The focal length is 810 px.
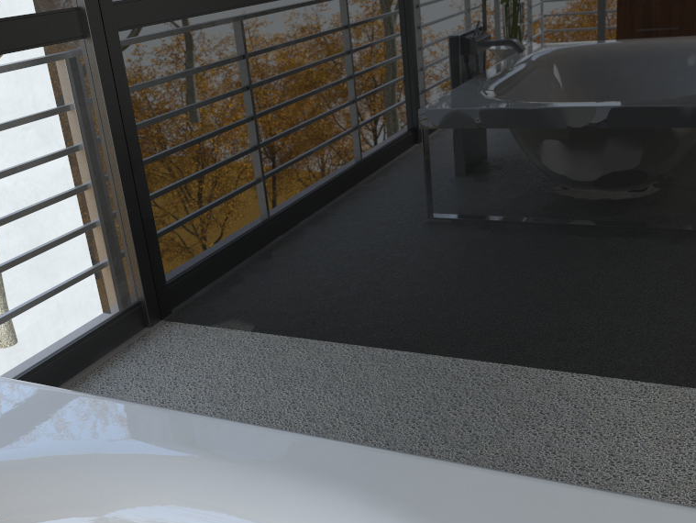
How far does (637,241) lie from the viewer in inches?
81.2

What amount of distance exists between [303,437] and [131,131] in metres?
1.73

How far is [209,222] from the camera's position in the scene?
263 cm

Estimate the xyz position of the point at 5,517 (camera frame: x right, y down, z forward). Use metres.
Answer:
(-0.49, 0.37, 1.16)

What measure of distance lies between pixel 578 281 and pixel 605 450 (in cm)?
46

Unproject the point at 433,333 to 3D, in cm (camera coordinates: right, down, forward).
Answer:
(25, 21, 242)

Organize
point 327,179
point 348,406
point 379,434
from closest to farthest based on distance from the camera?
point 379,434 → point 348,406 → point 327,179

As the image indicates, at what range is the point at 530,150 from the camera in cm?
209

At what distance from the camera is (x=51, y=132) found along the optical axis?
4214 millimetres

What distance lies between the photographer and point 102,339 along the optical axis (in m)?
2.65

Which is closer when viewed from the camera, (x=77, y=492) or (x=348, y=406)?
(x=77, y=492)

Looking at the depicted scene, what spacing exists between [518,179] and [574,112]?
22 centimetres

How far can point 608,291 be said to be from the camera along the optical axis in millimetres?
2143

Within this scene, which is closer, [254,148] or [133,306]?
[254,148]

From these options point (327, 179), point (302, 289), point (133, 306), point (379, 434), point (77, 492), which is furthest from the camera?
point (133, 306)

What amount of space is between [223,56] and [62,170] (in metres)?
2.22

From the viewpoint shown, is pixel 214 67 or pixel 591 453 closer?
pixel 591 453

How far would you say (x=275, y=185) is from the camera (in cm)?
247

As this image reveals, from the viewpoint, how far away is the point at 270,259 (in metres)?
2.58

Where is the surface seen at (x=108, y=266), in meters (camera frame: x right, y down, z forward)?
(-1.92, 0.04, 6.50)

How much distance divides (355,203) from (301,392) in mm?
567

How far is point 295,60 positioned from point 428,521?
1591 millimetres

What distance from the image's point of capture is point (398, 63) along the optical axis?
2162 mm
